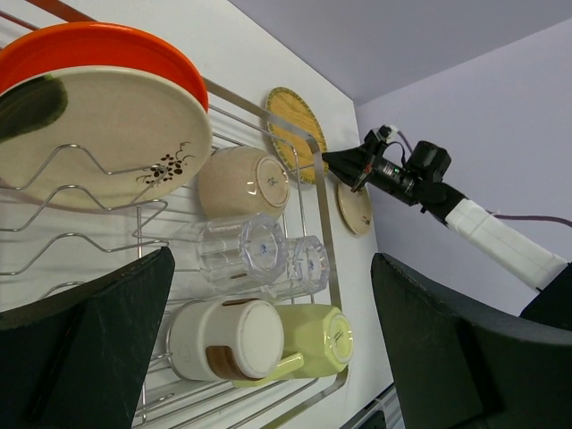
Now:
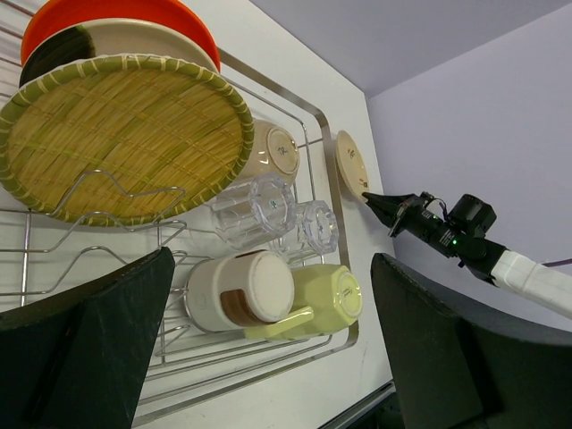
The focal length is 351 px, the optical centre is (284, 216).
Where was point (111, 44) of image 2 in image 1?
[85, 89]
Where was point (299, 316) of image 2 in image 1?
[289, 363]
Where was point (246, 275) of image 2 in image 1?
[234, 331]
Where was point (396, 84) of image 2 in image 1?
[386, 93]
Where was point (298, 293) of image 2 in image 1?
[288, 338]
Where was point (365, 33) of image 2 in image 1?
[358, 44]
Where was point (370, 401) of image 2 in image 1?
[355, 424]
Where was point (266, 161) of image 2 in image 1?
[255, 192]
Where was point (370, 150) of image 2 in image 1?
hidden
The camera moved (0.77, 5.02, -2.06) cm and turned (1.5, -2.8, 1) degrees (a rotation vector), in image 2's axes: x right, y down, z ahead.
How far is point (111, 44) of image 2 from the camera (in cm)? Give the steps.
Same point in image 1: (85, 89)
Lens distortion: small
Corrected for the turn = (85, 89) rotated by (-1.5, 2.8, -1) degrees = (107, 106)
Parallax in y = 106 - 44 = 62 px
Pixels from centre = 106 - 216 = -110 px
Depth = (focal length * move down - pixels from centre * move ahead) / parallax = (351 * 5.02 - (-110) * (-2.06)) / 62 = (1762.02 - 226.6) / 62 = 1535.42 / 62 = 24.8 cm
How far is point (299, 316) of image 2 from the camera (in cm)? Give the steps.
Same point in image 1: (289, 363)
Lens distortion: small
Corrected for the turn = (289, 363) rotated by (-1.5, 2.8, -1) degrees = (309, 374)
Parallax in y = 374 - 316 = 58 px
Pixels from centre = 374 - 216 = 158 px
Depth = (focal length * move down - pixels from centre * move ahead) / parallax = (351 * 5.02 - 158 * (-2.06)) / 58 = (1762.02 - (-325.48)) / 58 = 2087.5 / 58 = 36.0 cm
